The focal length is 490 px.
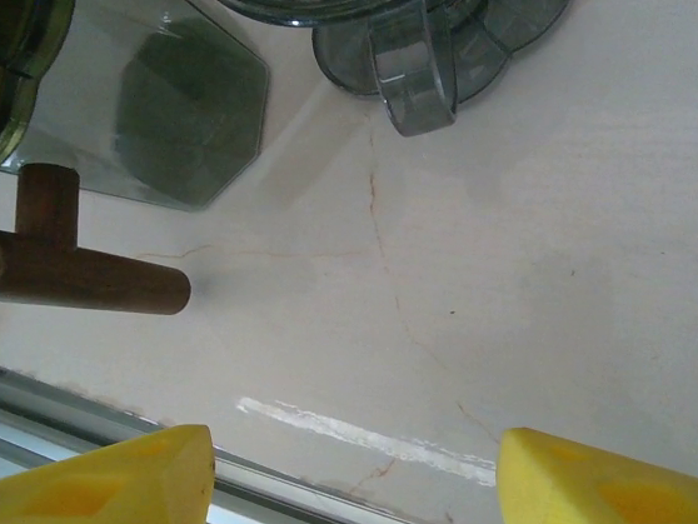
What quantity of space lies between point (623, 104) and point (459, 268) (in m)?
0.073

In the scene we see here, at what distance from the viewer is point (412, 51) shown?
0.355 ft

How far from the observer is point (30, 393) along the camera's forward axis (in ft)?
0.849

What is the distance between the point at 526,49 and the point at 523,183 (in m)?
0.046

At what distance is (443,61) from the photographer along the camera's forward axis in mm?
115

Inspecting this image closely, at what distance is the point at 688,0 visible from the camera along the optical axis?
151 mm

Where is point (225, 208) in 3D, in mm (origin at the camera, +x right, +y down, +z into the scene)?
(-53, -23, 213)

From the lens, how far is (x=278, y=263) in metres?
0.202

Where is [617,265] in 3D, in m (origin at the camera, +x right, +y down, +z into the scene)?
(0.085, 0.001, 0.155)

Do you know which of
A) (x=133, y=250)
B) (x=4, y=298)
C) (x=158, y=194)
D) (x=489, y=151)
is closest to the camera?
(x=4, y=298)

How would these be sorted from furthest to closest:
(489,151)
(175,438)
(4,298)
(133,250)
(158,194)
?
(133,250) → (158,194) → (489,151) → (4,298) → (175,438)

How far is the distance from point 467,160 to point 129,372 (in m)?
0.179

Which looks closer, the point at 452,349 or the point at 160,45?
the point at 160,45

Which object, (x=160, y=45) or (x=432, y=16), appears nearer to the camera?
(x=432, y=16)

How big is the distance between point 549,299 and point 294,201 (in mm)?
103

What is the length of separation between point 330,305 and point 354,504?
0.077m

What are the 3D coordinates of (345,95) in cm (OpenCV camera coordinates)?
(-0.1, -6.5, 19.4)

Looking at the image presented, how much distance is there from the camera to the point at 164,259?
0.226 m

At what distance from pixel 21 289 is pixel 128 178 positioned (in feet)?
0.184

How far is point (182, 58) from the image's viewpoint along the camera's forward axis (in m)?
0.161

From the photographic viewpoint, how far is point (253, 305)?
206 mm

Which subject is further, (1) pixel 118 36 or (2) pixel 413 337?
(2) pixel 413 337

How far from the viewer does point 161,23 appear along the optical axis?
0.151 m
